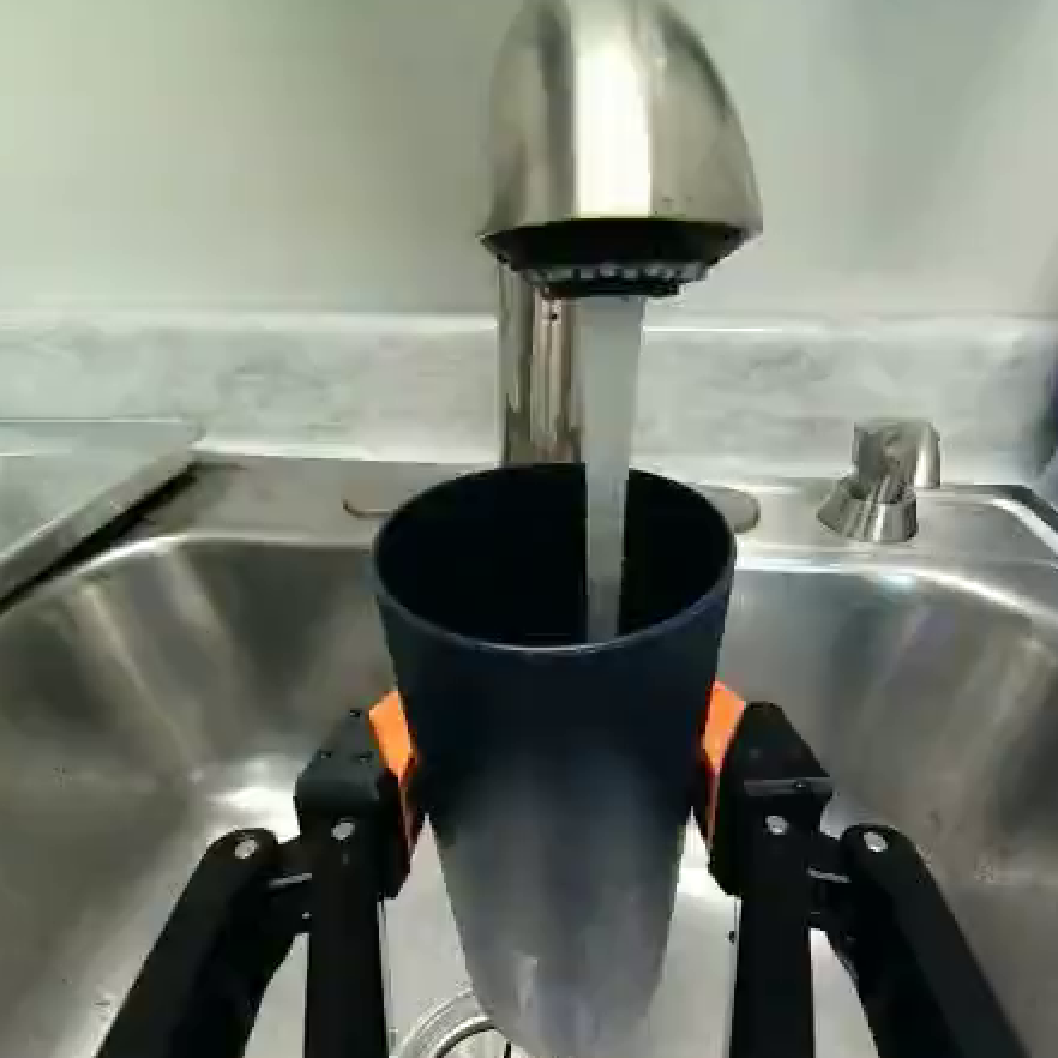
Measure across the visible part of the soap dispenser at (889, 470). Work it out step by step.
Physical size ≈ 7.2 cm
Edge pixels: (858, 541), (913, 418)
Apparent size = sqrt((913 - 858)^2 + (541 - 418)^2) = 135 px
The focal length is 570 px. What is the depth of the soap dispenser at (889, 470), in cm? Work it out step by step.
Distance = focal length * physical size / apparent size = 570 * 7.2 / 135 = 30.4 cm
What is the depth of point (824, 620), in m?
0.320
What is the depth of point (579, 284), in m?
0.100
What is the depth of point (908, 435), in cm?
30.9
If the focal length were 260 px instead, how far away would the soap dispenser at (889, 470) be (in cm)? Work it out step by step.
Distance = focal length * physical size / apparent size = 260 * 7.2 / 135 = 13.9 cm
